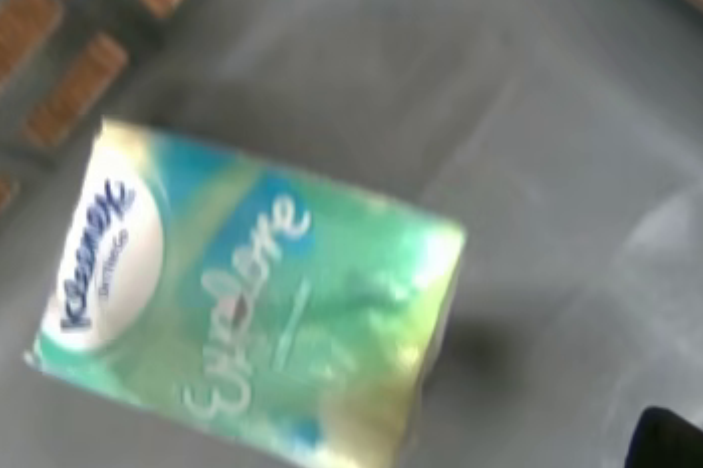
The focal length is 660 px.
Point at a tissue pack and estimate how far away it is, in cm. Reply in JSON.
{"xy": [248, 330], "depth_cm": 11.5}
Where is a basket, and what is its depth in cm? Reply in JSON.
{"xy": [629, 119], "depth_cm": 13.0}
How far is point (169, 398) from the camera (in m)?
0.120
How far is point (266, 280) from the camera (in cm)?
11.5
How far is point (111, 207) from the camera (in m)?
0.123
